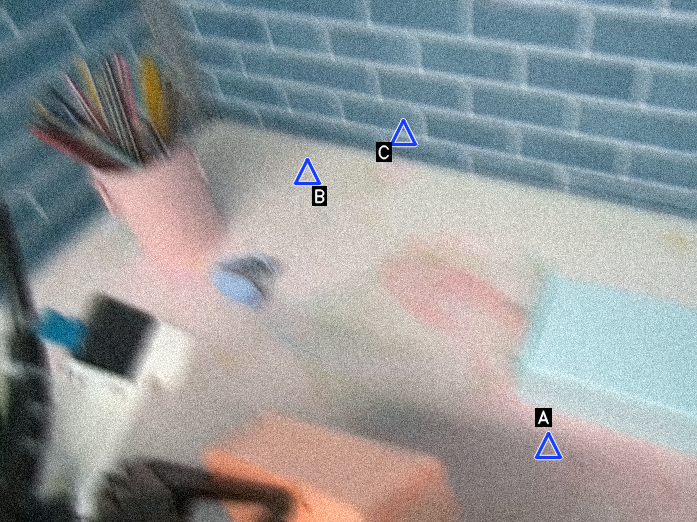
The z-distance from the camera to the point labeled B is 70.9 cm.
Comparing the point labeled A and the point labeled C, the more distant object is the point labeled C.
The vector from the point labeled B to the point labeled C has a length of 13.7 cm.
